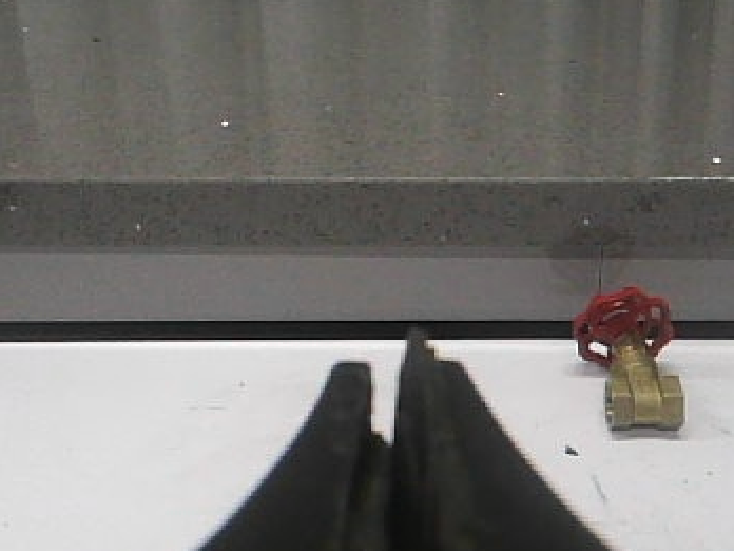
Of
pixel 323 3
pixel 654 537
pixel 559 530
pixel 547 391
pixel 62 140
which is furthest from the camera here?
pixel 323 3

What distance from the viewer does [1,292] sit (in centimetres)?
59.9

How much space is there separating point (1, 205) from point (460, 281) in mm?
256

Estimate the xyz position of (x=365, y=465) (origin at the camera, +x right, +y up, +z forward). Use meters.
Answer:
(0.000, -0.018, 0.102)

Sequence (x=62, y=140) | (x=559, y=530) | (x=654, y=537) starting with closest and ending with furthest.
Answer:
1. (x=559, y=530)
2. (x=654, y=537)
3. (x=62, y=140)

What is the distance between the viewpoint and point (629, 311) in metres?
0.526

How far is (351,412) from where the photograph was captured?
110mm

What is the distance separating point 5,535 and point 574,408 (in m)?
0.265

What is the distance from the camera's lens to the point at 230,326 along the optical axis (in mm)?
603

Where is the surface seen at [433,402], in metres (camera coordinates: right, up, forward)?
(0.007, -0.013, 0.108)

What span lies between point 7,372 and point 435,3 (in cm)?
71.7

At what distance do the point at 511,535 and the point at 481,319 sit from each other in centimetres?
51.2

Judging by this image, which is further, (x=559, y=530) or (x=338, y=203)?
(x=338, y=203)

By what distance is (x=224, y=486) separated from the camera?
466 mm

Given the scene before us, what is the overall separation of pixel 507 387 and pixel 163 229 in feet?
0.675

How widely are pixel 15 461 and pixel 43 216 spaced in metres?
0.146

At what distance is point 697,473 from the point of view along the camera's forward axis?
465 mm

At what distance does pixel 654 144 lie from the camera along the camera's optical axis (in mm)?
604

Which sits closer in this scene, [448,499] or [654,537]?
[448,499]

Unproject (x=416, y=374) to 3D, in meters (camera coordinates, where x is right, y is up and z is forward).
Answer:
(0.006, -0.011, 0.118)

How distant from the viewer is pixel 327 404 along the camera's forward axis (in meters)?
0.114

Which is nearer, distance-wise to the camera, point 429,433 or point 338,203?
point 429,433

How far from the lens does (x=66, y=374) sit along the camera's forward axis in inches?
22.12
